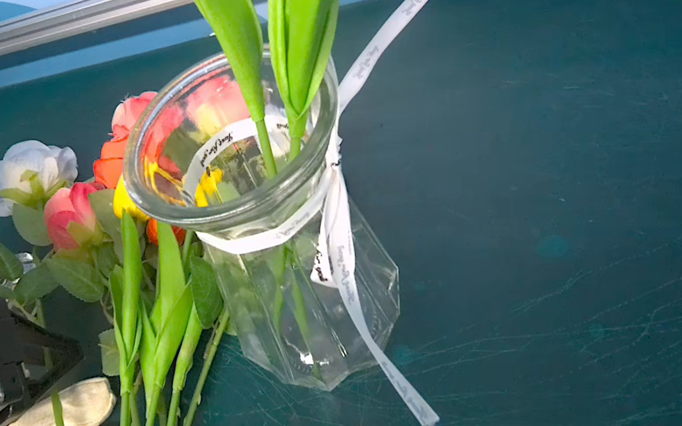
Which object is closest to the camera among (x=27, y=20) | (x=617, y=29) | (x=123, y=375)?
(x=123, y=375)

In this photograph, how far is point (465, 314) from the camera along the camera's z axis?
31.3cm

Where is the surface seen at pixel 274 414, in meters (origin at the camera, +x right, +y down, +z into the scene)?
(-0.046, 0.125, 0.293)

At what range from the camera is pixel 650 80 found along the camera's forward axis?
1.289ft

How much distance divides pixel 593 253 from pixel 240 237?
9.64 inches

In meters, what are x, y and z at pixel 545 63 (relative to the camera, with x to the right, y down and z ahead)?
(0.170, -0.120, 0.423)

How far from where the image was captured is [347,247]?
21.3cm

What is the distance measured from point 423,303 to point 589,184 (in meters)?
0.141

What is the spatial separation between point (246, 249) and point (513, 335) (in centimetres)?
19.1

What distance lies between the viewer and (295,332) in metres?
0.241

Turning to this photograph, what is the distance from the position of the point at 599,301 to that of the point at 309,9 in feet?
0.826

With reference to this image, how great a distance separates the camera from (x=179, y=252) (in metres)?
0.334

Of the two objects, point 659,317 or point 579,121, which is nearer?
point 659,317

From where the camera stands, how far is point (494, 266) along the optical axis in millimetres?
328

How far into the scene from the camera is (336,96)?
0.186 m

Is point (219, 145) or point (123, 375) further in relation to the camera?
point (123, 375)

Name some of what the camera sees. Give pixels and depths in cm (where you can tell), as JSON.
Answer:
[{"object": "glass vase", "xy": [280, 262]}, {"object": "white ribbon", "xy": [337, 241], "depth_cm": 20.8}]

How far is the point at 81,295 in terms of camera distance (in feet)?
1.085
